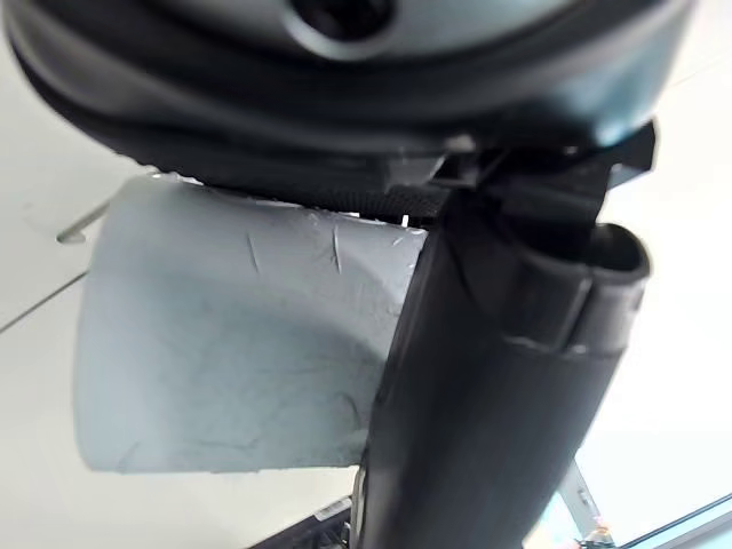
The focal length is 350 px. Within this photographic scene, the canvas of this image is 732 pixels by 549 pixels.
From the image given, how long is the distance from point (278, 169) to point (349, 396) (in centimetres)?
5.4

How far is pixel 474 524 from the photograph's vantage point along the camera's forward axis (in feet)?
0.206

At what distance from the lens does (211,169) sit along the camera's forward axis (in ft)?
0.210

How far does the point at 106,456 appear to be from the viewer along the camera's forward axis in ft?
0.257

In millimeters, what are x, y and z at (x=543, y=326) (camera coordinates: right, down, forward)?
(23, 6, 50)

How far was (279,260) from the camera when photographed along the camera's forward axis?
3.38 inches

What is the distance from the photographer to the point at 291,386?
82mm

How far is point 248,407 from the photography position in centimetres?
8.1

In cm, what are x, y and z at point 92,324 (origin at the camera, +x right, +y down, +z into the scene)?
(-6.2, 0.8, 7.5)

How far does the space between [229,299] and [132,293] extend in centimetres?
2.0

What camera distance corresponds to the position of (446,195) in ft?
0.218

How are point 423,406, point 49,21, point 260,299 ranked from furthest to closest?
point 260,299, point 423,406, point 49,21

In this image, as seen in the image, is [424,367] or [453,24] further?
[424,367]

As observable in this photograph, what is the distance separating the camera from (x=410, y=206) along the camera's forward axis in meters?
0.082

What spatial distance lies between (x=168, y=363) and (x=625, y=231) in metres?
0.092

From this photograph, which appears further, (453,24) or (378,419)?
(378,419)

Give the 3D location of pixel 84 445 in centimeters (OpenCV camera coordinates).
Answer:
(-6.9, 3.6, 8.0)

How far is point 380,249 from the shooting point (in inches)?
3.61

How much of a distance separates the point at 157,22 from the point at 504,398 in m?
0.069

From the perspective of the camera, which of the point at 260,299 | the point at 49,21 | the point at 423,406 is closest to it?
the point at 49,21

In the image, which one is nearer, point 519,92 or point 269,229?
point 519,92

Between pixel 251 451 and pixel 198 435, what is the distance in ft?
0.041
